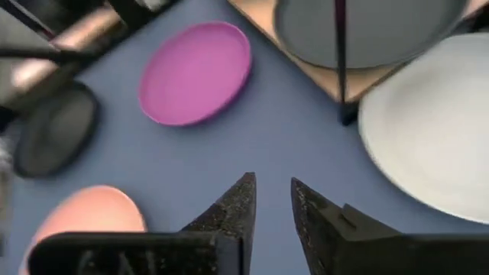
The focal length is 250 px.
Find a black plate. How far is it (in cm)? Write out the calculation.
Position in the image: (62, 121)
Edges: (16, 172), (93, 95)
Apparent size = √((93 − 16)² + (172 − 95)²) = 109 px
Real size ≈ 18.8 cm
Distance = focal length × real size ÷ apparent size = 250 × 18.8 ÷ 109 = 43.1 cm
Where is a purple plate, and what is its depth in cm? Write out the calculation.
Position in the image: (197, 69)
Edges: (141, 106), (248, 44)
Apparent size = √((248 − 141)² + (106 − 44)²) = 124 px
Real size ≈ 19.1 cm
Distance = focal length × real size ÷ apparent size = 250 × 19.1 ÷ 124 = 38.5 cm
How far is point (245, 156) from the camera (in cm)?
31.6
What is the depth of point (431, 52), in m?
0.271
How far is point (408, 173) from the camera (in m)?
0.237
